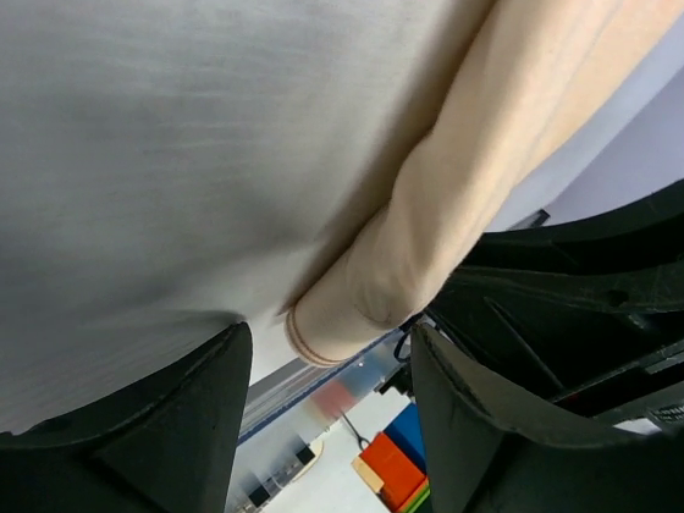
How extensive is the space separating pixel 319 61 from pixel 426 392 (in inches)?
3.18

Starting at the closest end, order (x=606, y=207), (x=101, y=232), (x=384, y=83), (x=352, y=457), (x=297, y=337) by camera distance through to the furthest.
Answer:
(x=101, y=232), (x=384, y=83), (x=297, y=337), (x=606, y=207), (x=352, y=457)

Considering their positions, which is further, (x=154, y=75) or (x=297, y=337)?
(x=297, y=337)

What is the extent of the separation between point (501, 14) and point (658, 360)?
5.67 inches

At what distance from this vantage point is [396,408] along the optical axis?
2858 millimetres

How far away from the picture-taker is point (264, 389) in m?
0.256

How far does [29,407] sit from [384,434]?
286.7 cm

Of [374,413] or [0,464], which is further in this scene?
[374,413]

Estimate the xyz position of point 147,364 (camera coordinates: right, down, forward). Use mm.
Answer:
(-50, 28, 122)

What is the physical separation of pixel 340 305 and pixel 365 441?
288.2cm

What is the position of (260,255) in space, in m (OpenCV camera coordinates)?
(-0.021, 0.000, 0.124)

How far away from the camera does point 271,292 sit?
149mm

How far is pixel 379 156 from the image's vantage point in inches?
5.14

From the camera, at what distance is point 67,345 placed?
91 millimetres

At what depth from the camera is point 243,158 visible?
0.088m

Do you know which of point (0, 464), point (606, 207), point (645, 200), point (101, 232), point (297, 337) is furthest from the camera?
point (606, 207)

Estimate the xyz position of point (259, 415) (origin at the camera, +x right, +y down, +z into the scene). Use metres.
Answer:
(-0.052, 0.100, 0.297)

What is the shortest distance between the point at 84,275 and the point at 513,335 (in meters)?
0.171

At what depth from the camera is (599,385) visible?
18.8cm

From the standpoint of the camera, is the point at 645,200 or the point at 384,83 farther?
the point at 645,200

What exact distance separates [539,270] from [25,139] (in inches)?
7.58

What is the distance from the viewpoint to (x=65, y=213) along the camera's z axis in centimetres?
6.7

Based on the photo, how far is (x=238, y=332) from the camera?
136mm
